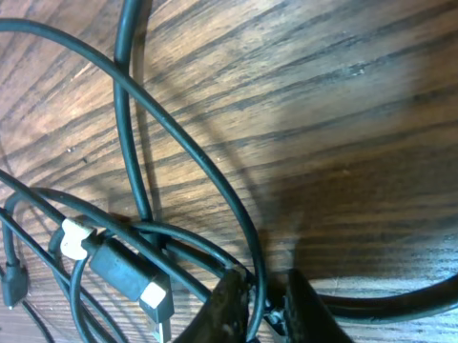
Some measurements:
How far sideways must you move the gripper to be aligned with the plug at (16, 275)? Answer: Left: 14.8 centimeters
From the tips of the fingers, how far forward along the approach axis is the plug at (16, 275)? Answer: Approximately 6.4 centimeters
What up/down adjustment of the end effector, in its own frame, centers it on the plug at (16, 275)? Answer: Down: 5.9 centimeters
